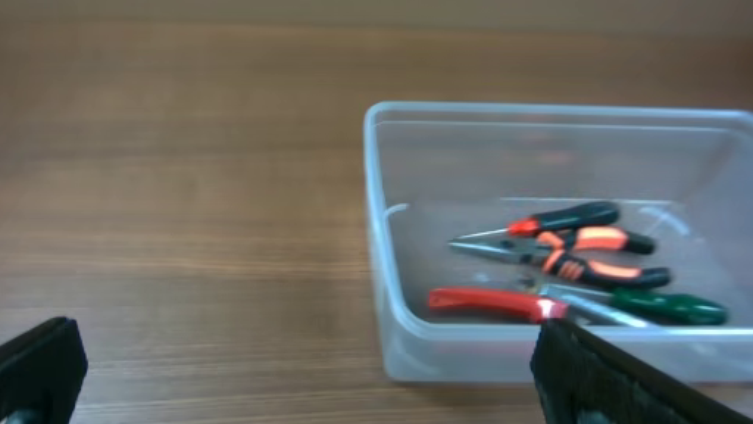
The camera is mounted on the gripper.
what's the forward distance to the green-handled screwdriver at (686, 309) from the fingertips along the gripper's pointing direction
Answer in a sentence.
Projected onto the approach axis, the distance from the fingertips to the green-handled screwdriver at (686, 309) comes to 19.0 cm.
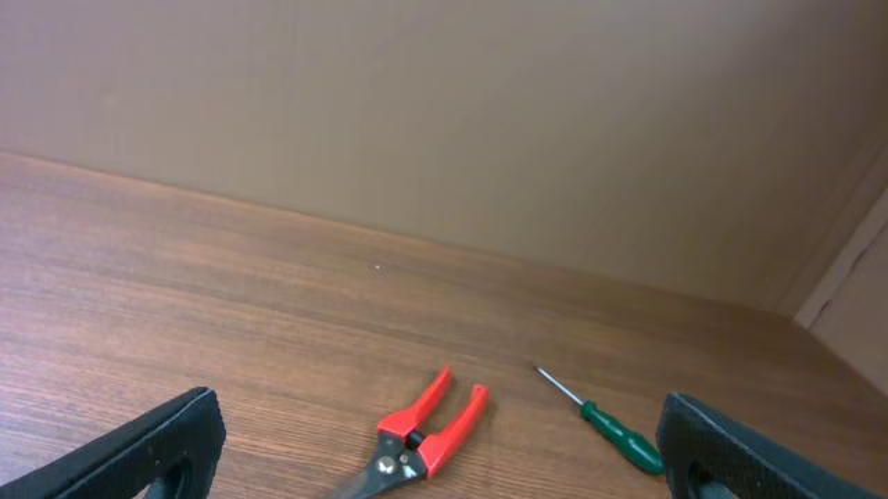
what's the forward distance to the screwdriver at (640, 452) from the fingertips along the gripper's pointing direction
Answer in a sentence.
Projected onto the approach axis, the distance from the fingertips to the screwdriver at (640, 452) comes to 17.4 cm.
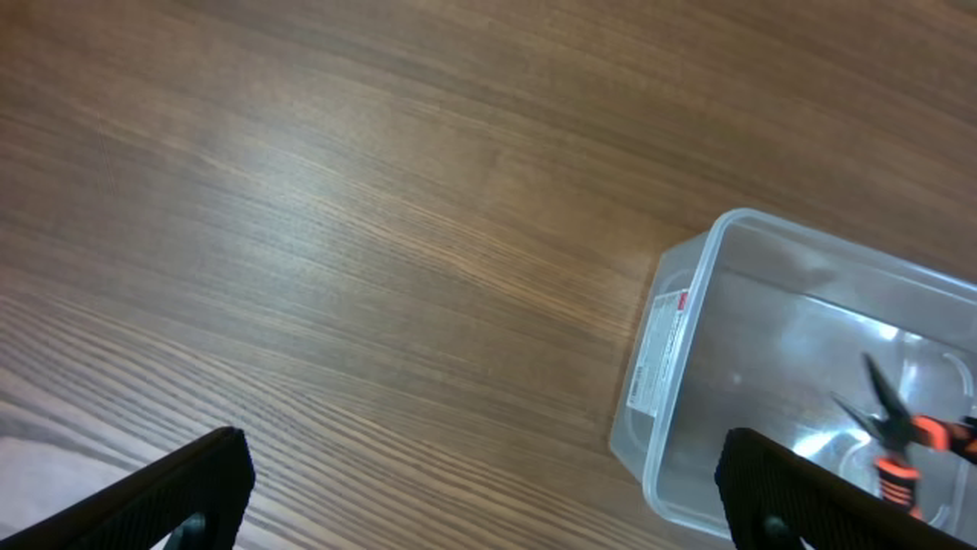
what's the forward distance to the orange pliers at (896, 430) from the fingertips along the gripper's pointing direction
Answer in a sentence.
Projected onto the approach axis, the distance from the fingertips to the orange pliers at (896, 430) comes to 20.3 cm.
